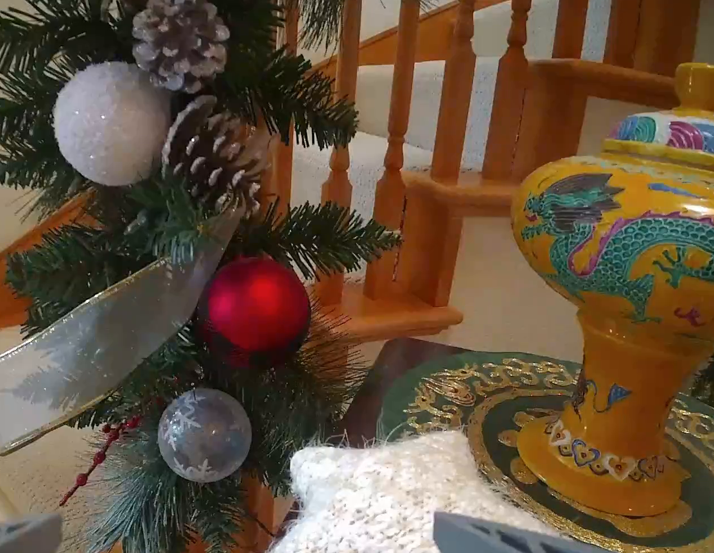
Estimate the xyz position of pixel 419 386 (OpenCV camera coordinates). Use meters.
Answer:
(0.044, 0.071, 0.369)

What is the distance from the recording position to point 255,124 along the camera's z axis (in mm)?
390

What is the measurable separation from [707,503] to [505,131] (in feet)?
2.45

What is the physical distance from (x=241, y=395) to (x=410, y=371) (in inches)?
5.46

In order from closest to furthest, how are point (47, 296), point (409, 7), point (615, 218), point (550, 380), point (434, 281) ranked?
point (615, 218), point (47, 296), point (550, 380), point (409, 7), point (434, 281)

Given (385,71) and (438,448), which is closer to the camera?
(438,448)

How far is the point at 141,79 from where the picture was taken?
0.970 ft

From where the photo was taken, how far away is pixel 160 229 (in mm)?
310

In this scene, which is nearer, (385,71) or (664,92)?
(664,92)

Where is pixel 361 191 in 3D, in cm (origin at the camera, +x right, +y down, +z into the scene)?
(1.0, -13.7, 89.9)

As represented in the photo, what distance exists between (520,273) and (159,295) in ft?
2.31

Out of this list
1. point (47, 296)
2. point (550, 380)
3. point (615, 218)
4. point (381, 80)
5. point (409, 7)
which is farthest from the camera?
point (381, 80)

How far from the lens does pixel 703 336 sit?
0.23m

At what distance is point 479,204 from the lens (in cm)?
86.8

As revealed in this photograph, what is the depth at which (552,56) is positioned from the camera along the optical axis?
0.92m

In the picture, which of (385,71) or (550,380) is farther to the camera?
(385,71)

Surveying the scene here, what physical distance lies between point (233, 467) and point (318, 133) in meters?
0.26

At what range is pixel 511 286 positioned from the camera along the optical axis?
0.93 meters

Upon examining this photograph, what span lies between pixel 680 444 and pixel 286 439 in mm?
265

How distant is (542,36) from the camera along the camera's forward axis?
0.92 metres

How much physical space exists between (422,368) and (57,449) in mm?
1125

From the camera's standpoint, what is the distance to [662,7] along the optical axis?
35.19 inches

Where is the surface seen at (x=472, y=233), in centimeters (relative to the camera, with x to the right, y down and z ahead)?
(17.9, -6.8, 89.2)
